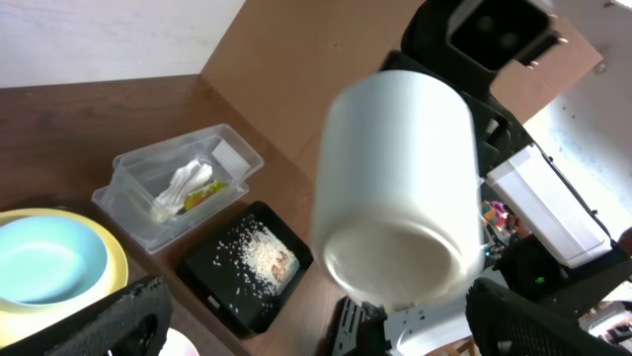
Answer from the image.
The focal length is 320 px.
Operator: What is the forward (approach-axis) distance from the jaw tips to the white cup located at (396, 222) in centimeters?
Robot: About 2.4 cm
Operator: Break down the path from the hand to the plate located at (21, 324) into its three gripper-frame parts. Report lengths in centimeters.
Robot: 32.7 cm to the left, 22.7 cm down and 17.2 cm forward
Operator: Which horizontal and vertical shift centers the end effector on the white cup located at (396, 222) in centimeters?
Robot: 2.8 cm to the right and 0.8 cm up
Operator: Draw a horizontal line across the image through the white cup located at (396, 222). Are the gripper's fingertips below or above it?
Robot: Below
